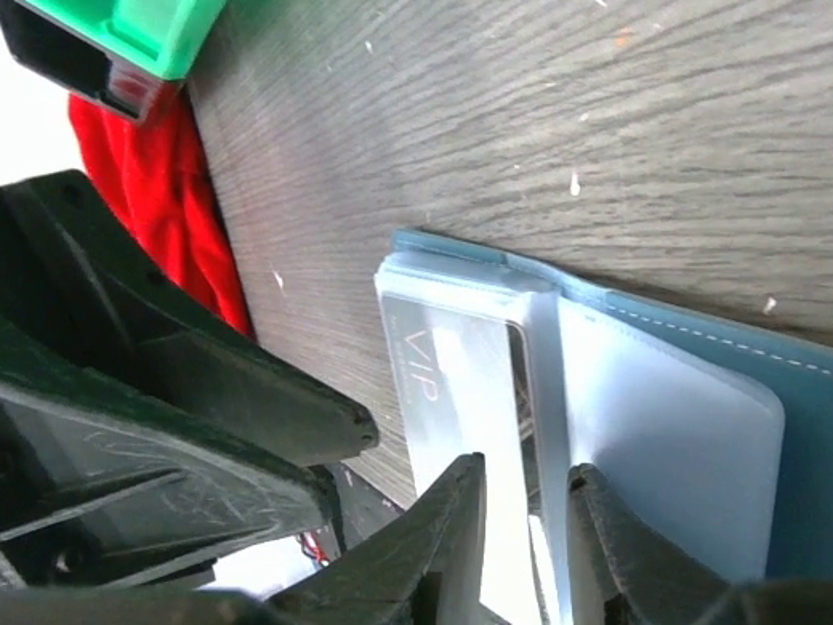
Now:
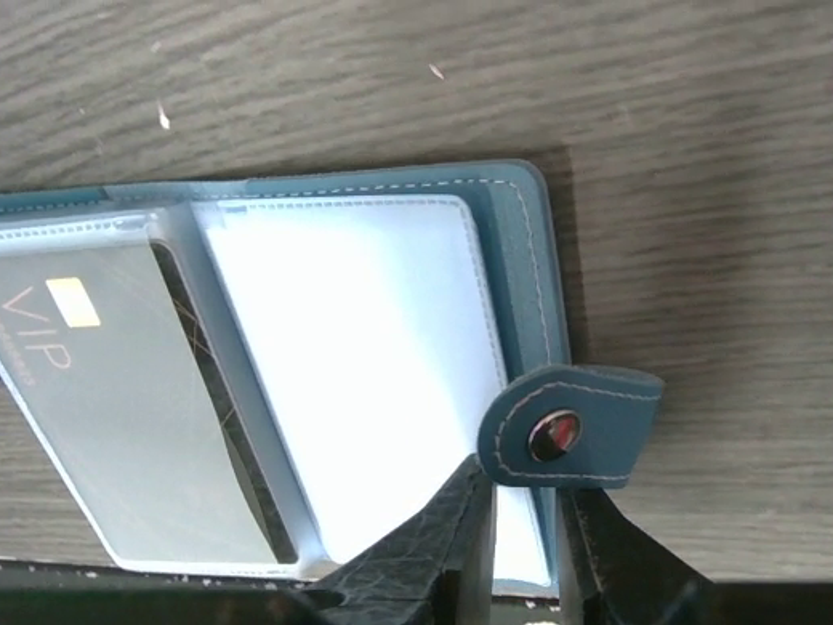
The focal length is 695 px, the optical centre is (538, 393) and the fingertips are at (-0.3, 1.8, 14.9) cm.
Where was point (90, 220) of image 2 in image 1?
[476, 287]
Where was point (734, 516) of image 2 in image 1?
out of view
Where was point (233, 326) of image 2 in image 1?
[561, 416]
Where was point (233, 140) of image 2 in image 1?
[627, 217]
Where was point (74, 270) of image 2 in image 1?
[454, 327]
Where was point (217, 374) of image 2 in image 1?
[533, 454]
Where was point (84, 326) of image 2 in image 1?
[449, 373]
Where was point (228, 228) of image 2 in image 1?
[578, 330]
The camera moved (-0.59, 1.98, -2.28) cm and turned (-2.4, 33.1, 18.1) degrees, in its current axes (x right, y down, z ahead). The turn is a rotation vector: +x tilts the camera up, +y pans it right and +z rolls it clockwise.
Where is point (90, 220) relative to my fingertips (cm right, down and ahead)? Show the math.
In image 1: (476, 287)
Lens distortion: small
With the camera's turn undone = (476, 287) rotated by (2.4, -33.1, -18.1) degrees = (-53, 331)
Disparity in x = -53 − 90 = -143 px
Pixels from centre = -53 − 538 = -591 px
Depth = (focal length × move right − pixels from centre × move ahead) / disparity = (695 × (-0.59) − (-591) × (-2.28)) / (-143) = (-410.05 − 1347.48) / (-143) = -1757.53 / (-143) = 12.3 cm
Right of the camera = (x − centre x) × depth / focal length = (90 − 538) × 12.3 / 695 = -7.9 cm
Down from the camera = (y − centre y) × depth / focal length = (220 − 393) × 12.3 / 695 = -3.1 cm
From the fingertips = (right, down, depth) − fingertips = (-7.9, -3.1, 12.3) − (-0.3, 1.8, 14.9) = (-7.6, -4.9, -2.6) cm
Would closing now pinch that exact spot? no
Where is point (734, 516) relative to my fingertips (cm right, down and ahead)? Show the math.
In image 1: out of view, so can't triangulate
Depth by eye ≈ 14.6 cm
Right of the camera = (x − centre x) × depth / focal length = (734 − 538) × 14.6 / 695 = 4.1 cm
Down from the camera = (y − centre y) × depth / focal length = (516 − 393) × 14.6 / 695 = 2.6 cm
From the fingertips = (right, down, depth) − fingertips = (4.1, 2.6, 14.6) − (-0.3, 1.8, 14.9) = (4.4, 0.8, -0.3) cm
Would closing now pinch that exact spot? maybe
